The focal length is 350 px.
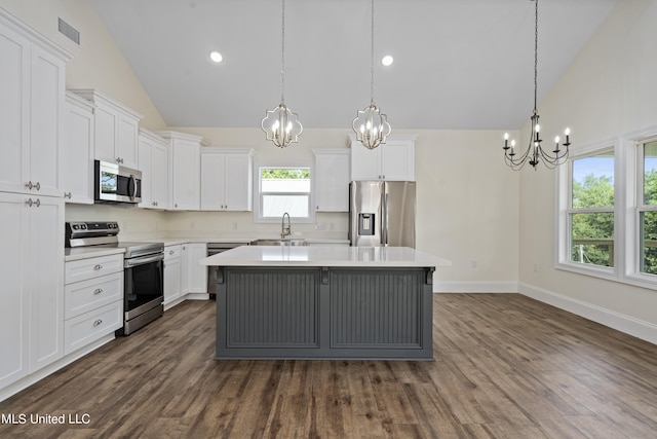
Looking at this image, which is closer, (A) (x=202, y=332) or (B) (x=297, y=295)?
(B) (x=297, y=295)

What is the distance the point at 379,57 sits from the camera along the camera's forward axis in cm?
492

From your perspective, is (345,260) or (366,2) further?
(366,2)

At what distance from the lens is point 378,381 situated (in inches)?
105

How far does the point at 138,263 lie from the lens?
151 inches

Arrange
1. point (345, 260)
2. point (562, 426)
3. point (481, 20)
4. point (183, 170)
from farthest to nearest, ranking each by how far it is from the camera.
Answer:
point (183, 170) → point (481, 20) → point (345, 260) → point (562, 426)

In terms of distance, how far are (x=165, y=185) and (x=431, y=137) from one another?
4326 mm

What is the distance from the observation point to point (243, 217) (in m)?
6.02

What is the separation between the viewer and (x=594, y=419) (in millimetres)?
2174

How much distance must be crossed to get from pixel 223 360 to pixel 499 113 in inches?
212

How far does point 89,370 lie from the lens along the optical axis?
2.83 m

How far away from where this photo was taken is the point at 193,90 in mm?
5379

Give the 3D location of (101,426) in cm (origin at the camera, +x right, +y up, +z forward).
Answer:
(-133, -121, 208)

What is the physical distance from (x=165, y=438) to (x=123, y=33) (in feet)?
15.9

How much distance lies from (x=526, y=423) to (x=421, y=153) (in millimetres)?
4564

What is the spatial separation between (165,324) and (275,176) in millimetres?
2909

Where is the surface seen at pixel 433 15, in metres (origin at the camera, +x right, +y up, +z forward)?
(1.31, 2.54, 4.43)

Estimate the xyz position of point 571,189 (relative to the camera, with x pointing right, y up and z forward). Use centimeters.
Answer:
(341, 42, 497)

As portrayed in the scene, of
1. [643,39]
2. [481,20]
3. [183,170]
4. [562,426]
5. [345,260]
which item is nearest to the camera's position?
[562,426]

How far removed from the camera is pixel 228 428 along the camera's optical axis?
2.06 meters

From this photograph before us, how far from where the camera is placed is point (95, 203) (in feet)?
12.2

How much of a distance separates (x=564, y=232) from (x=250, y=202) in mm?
4725

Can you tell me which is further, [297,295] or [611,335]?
[611,335]
